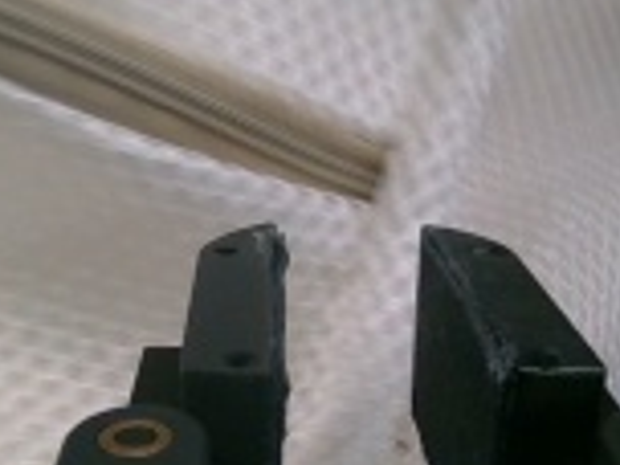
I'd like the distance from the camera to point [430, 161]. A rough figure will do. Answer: 169 mm
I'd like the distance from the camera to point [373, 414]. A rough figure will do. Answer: 141 mm
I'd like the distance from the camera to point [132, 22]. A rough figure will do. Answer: 159 mm
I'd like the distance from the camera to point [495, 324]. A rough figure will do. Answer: 85 mm
